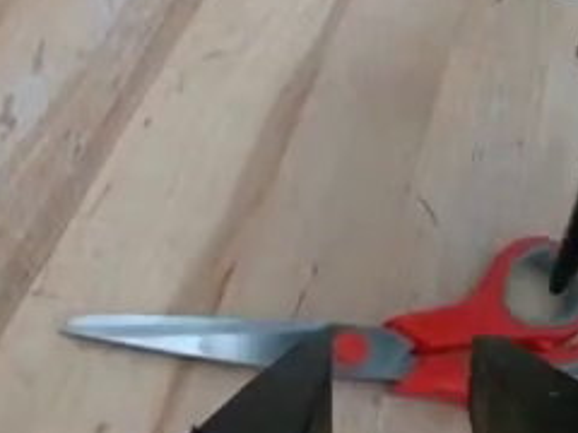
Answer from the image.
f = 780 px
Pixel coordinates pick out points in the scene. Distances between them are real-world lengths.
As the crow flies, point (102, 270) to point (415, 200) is eleven centimetres.
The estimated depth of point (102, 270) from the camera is twenty-one centimetres.
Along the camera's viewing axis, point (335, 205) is twenty-six centimetres out.
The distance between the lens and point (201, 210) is twenty-four centimetres.
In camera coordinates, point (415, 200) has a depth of twenty-seven centimetres.
